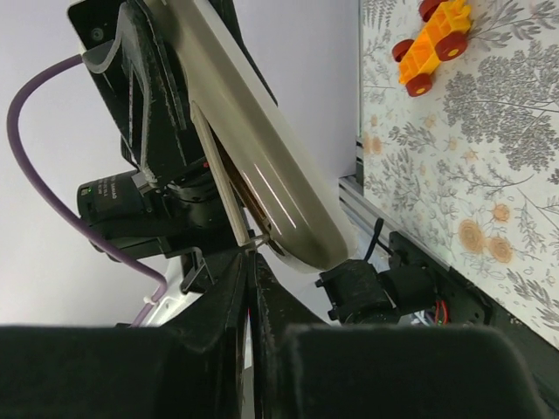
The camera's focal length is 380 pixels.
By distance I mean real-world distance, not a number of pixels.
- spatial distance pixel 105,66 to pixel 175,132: 0.057 metres
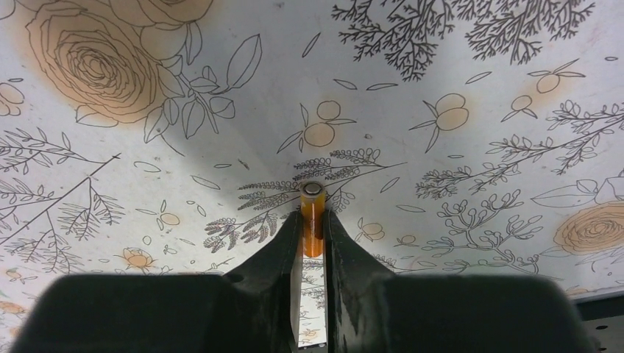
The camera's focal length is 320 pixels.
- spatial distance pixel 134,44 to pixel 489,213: 0.156 metres
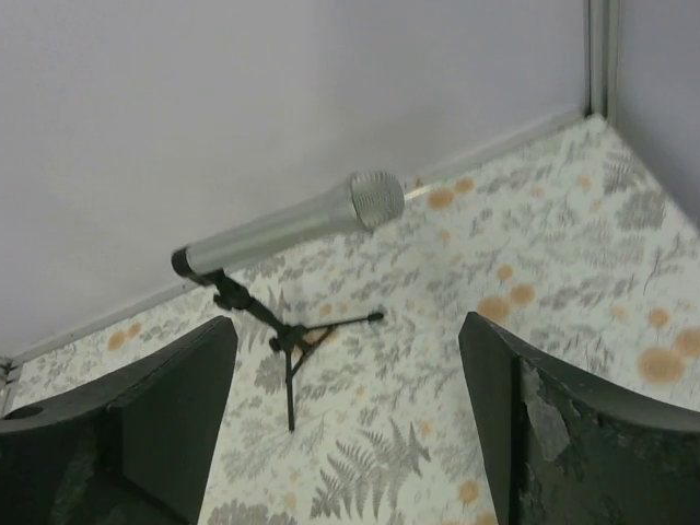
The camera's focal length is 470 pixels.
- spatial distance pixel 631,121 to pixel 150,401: 0.724 metres
